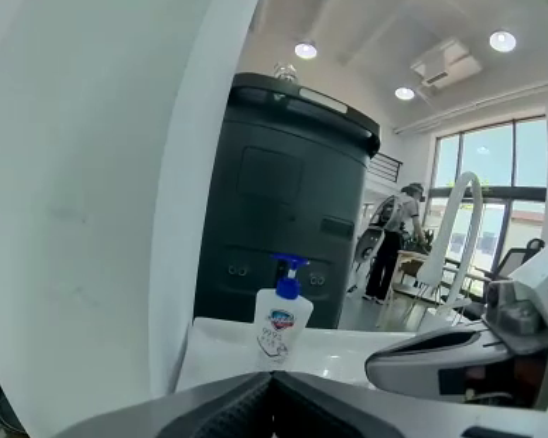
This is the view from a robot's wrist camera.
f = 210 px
Find the distance between the spot at [123, 327] and the camera. Round it.
=> 5 inches.
Find the distance between the spot at [431, 151] and the camera. Round it.
=> 211 inches.
Find the distance between the spot at [353, 158] and the camera. Round it.
=> 24 inches.
Find the distance between the spot at [264, 223] and the camera. Round it.
=> 21 inches.
Find the distance between the spot at [106, 222] and the camera. Round it.
=> 4 inches.
Find the distance between the spot at [158, 236] and the camera. Round it.
=> 5 inches.
